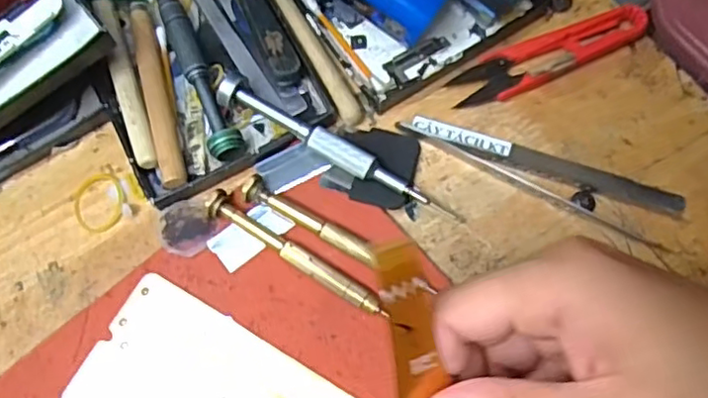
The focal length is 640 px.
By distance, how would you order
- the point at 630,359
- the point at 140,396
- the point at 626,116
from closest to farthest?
the point at 630,359 < the point at 140,396 < the point at 626,116

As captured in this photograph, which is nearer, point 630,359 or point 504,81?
point 630,359

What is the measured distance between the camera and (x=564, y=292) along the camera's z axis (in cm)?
19.5

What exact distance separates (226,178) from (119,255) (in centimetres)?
6.3

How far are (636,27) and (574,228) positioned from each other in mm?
108

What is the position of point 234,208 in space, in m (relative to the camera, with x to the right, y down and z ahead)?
(-0.055, 0.004, 0.297)

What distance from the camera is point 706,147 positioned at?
300mm

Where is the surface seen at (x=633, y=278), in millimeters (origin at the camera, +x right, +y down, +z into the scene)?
(82, 24, 190)

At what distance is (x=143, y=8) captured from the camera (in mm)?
332

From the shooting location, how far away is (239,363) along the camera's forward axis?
0.279 metres

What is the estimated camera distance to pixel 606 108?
1.020 feet

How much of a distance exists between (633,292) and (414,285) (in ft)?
0.212

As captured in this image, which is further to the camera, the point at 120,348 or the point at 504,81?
the point at 504,81

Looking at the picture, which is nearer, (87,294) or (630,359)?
(630,359)

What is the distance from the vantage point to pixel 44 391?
0.284 m

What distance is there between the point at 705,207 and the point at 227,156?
22.1 cm

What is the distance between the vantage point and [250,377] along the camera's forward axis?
278mm

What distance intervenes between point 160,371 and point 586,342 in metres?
0.180

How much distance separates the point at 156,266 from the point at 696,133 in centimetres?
25.9

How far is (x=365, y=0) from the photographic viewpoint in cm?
30.0

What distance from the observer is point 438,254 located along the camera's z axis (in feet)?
0.968

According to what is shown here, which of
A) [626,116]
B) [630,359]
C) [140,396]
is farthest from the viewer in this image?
[626,116]

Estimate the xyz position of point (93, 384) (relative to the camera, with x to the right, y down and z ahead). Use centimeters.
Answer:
(-11.4, 8.1, 28.1)
